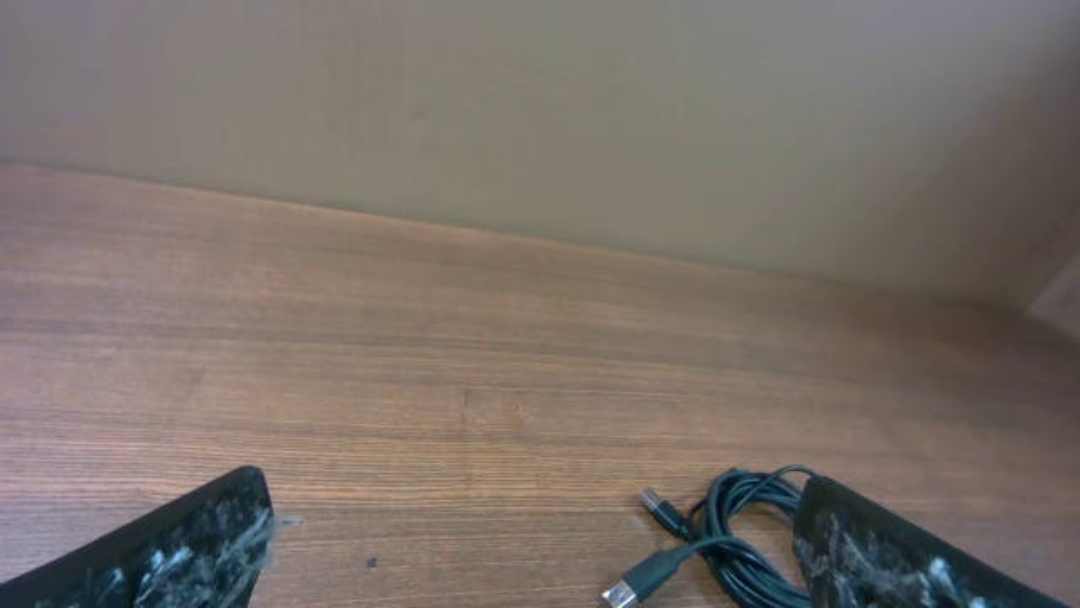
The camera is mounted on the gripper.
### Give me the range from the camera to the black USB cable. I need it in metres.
0.284

